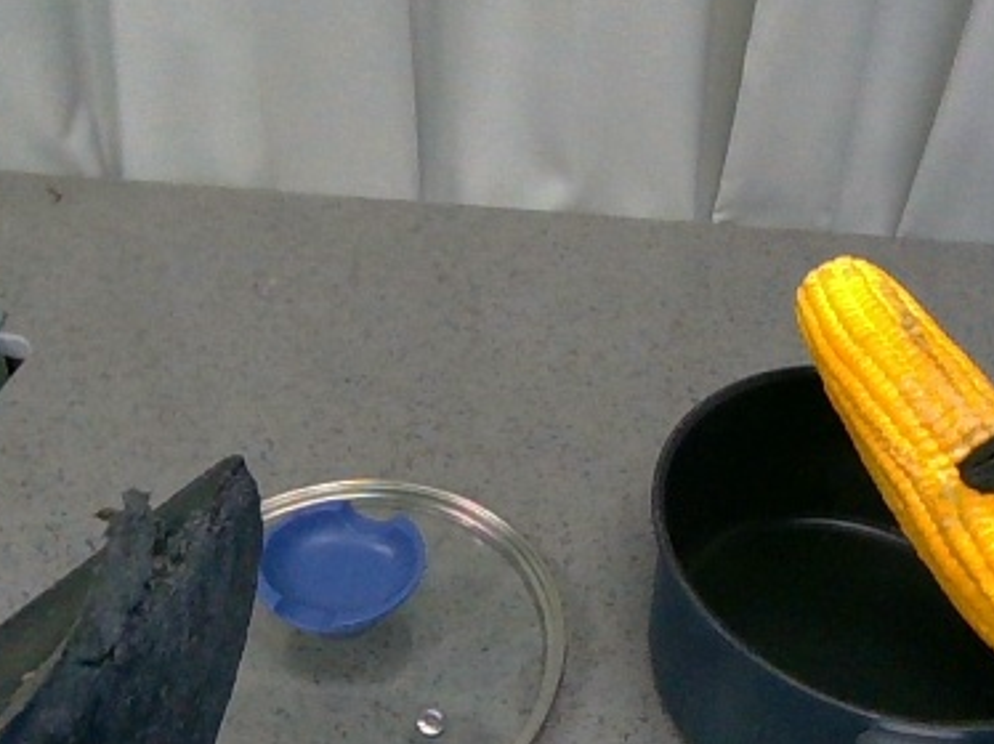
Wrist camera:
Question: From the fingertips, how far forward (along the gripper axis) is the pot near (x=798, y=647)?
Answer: Approx. 21.6 centimetres

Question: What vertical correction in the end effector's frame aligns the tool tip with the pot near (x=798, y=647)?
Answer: 25.9 centimetres down

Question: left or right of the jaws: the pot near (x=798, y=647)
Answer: Right

